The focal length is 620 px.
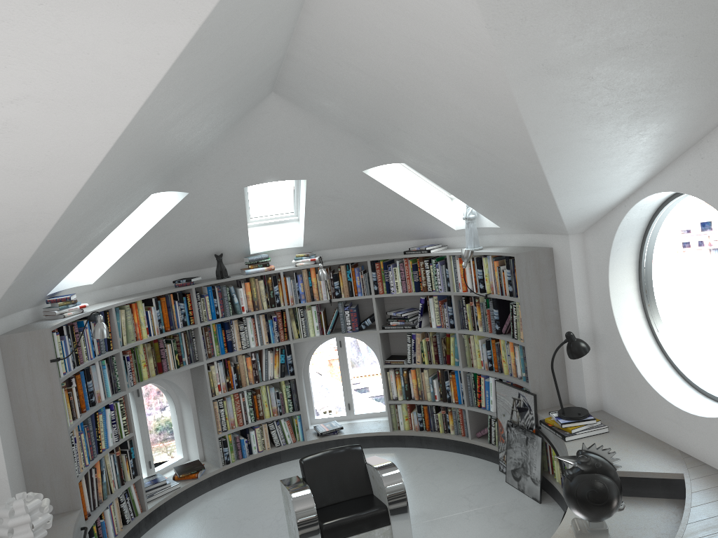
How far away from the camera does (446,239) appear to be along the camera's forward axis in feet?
21.0

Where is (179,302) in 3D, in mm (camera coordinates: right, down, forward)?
(-1764, 519, 6121)

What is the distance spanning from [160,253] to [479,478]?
143 inches

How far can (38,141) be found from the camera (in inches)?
90.8

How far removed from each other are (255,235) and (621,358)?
3.80 meters

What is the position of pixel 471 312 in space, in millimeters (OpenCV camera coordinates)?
(1080, 599, 5963)

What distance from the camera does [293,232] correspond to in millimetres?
6757

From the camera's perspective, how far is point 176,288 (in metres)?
6.02

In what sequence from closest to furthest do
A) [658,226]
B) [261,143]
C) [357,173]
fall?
[261,143], [357,173], [658,226]

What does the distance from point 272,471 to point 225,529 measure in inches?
44.2

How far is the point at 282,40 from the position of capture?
3.15 metres

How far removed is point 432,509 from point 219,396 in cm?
239

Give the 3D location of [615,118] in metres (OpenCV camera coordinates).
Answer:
(1.30, -0.67, 3.13)

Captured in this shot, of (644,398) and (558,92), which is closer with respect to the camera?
(558,92)

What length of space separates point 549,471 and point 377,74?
12.3 ft

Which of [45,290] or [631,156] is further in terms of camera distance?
[45,290]

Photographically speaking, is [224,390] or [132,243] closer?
[132,243]

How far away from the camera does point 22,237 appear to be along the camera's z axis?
9.92 feet

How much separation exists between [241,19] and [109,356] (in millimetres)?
4036

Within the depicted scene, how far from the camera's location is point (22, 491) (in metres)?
4.42

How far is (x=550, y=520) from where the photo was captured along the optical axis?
4.85 m

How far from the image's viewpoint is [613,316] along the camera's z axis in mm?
4775

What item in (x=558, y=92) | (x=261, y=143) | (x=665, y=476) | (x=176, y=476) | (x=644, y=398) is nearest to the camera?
(x=558, y=92)
